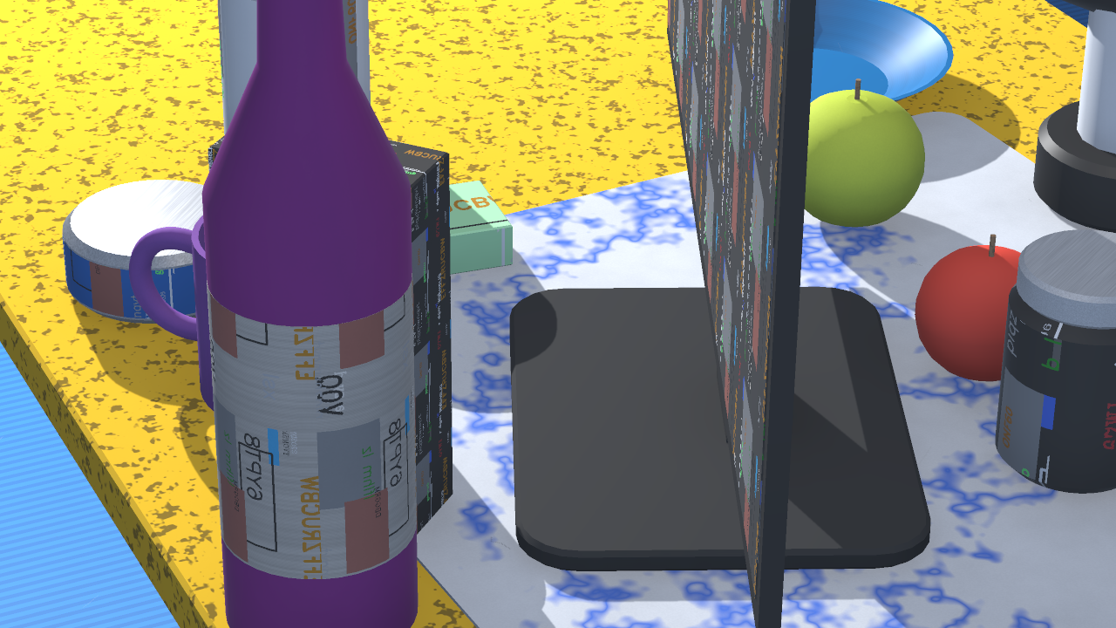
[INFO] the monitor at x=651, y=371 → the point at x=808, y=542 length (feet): 0.5
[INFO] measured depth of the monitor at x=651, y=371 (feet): 4.3
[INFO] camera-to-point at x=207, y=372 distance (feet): 4.3
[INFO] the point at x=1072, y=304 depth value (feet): 4.0
